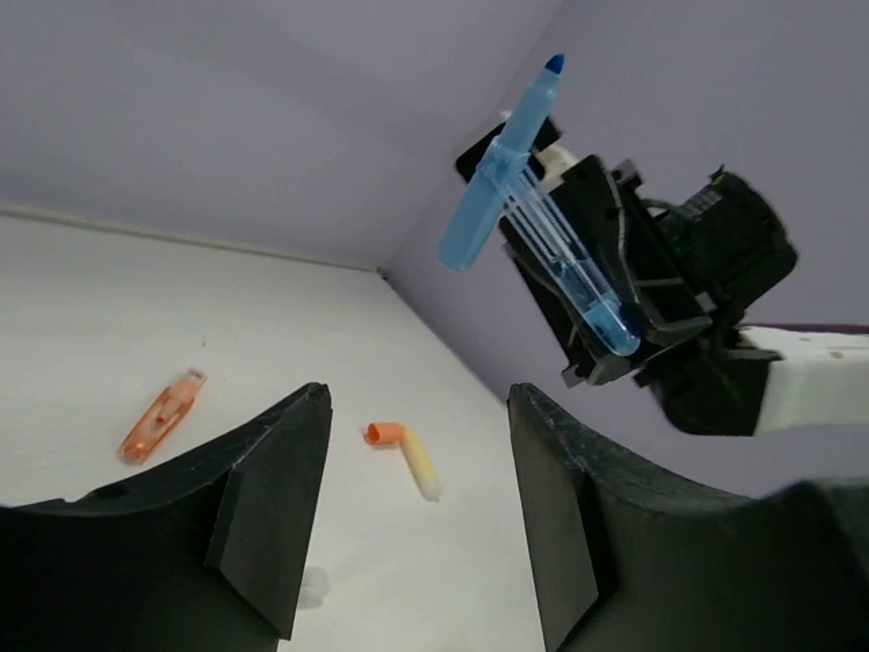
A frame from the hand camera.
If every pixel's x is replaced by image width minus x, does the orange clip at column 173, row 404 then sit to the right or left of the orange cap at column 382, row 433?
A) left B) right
B)

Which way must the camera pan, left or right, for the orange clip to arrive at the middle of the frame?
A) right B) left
B)

